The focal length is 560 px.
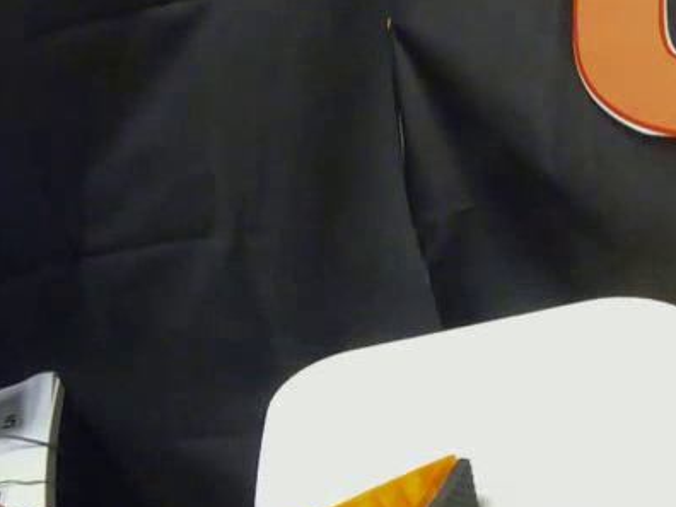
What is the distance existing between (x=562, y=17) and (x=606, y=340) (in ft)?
1.30

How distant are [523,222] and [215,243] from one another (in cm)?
41.1

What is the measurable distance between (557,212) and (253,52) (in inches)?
17.61

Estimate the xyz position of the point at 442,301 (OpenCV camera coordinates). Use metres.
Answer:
(0.143, 0.074, 0.739)

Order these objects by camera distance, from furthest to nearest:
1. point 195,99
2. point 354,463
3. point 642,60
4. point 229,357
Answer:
point 229,357
point 195,99
point 642,60
point 354,463

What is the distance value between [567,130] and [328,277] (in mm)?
406

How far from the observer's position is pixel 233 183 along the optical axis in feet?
2.35

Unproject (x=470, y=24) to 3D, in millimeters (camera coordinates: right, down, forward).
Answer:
(124, -289, 555)

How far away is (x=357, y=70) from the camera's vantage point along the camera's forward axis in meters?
0.68

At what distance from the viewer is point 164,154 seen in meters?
0.70

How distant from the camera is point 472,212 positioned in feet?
2.20

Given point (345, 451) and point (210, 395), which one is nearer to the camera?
point (345, 451)

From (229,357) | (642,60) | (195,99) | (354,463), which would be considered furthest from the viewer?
(229,357)

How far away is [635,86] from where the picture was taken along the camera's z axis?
390 millimetres

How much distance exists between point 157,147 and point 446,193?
0.40m

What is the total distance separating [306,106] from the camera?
0.69 m

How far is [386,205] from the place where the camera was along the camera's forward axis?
73.5cm

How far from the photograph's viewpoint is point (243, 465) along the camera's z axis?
2.858 feet

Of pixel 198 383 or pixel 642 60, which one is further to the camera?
pixel 198 383

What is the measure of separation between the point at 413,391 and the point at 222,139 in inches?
22.43

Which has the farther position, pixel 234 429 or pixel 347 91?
pixel 234 429

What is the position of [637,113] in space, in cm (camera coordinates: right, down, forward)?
(24.2, -13.9, 39.5)

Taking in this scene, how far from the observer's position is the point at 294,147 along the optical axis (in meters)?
0.71
